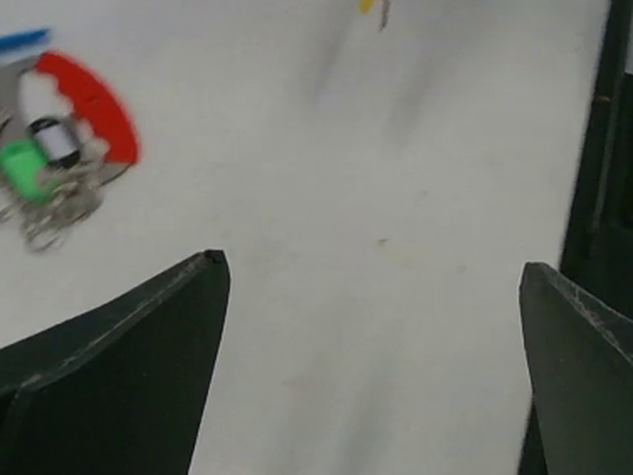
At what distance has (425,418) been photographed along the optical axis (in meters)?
0.350

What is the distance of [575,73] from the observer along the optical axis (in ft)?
1.581

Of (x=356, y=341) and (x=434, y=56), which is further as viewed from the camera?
(x=434, y=56)

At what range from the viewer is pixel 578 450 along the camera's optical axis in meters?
0.098

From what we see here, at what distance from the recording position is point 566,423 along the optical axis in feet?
0.342

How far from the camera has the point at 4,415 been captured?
71mm

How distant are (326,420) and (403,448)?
42 millimetres

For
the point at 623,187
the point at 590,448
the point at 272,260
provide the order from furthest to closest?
the point at 623,187
the point at 272,260
the point at 590,448

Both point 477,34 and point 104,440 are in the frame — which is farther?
point 477,34

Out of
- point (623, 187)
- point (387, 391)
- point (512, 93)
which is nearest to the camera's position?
point (387, 391)

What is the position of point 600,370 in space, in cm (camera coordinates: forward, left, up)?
(8.7, -3.8, -1.8)

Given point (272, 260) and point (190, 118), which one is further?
point (190, 118)

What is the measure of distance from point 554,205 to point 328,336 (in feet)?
0.571

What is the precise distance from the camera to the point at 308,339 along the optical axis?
1.219 ft

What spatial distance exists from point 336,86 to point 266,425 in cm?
23.9

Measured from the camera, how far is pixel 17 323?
374 mm

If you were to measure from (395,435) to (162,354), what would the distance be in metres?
0.254

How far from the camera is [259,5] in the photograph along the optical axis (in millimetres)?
508

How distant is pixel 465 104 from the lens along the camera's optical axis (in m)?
0.462

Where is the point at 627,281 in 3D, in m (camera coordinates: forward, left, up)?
(0.393, -0.193, -0.028)

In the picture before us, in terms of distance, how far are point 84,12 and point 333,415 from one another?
0.348 m

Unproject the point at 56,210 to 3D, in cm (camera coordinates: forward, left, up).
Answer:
(40.7, 15.2, 1.6)

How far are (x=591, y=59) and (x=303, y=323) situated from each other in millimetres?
312
